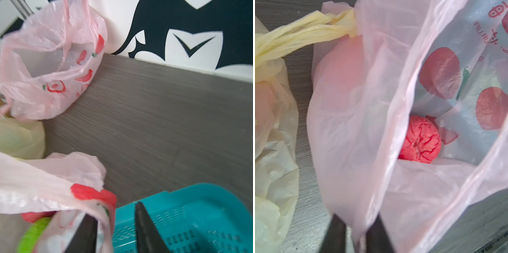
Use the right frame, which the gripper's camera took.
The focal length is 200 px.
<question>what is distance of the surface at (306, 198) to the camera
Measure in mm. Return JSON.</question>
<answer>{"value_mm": 256}</answer>
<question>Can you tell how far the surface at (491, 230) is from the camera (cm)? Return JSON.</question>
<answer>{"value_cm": 44.7}</answer>
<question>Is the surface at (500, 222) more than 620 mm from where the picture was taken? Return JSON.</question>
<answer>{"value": false}</answer>
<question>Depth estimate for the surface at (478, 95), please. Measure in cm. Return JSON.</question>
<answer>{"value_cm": 24.4}</answer>
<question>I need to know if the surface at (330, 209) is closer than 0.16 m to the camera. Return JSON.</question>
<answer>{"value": true}</answer>
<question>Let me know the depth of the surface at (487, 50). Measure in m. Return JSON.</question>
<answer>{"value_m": 0.231}</answer>
